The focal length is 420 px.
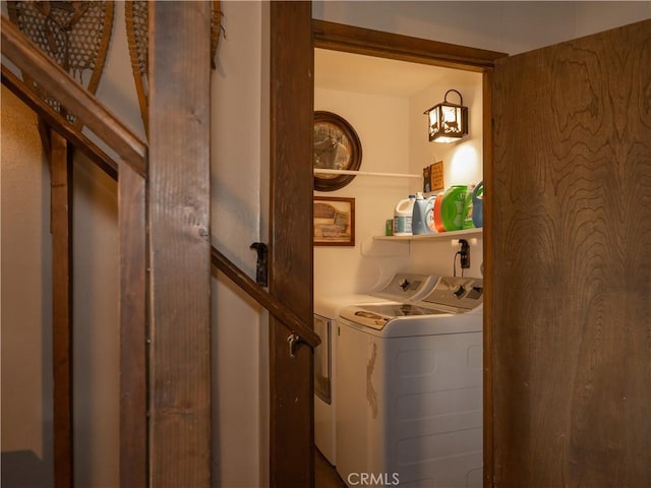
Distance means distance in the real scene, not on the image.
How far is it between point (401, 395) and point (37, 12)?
2.05m

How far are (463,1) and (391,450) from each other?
2056 millimetres

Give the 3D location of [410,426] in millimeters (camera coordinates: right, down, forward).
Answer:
(416, 895, 2055)

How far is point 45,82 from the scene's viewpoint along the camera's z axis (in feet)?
1.89

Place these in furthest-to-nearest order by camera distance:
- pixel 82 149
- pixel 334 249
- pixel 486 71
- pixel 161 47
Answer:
1. pixel 334 249
2. pixel 486 71
3. pixel 82 149
4. pixel 161 47

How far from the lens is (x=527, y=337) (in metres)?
1.70

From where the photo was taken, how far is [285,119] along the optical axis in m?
1.43

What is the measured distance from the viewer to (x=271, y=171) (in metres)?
1.45

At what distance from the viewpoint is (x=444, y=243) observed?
2.98 meters

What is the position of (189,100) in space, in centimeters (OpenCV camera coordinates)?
(-20, -22, 63)

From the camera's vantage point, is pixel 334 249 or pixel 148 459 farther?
pixel 334 249

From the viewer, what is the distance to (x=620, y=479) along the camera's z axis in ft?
4.79

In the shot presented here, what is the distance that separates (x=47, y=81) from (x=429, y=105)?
293 centimetres

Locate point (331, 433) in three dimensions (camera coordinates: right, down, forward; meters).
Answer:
(0.03, 1.13, 2.50)

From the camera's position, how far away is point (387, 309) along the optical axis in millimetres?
2404

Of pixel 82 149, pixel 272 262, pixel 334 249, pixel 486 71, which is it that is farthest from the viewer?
pixel 334 249

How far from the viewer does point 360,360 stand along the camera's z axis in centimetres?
220

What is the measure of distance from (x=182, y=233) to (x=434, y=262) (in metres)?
2.65

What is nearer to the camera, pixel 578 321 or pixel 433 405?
pixel 578 321

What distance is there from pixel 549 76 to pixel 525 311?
934 mm

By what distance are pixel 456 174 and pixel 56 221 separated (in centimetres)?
236

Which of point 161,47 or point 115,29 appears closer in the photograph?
point 161,47

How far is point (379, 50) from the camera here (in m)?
1.69
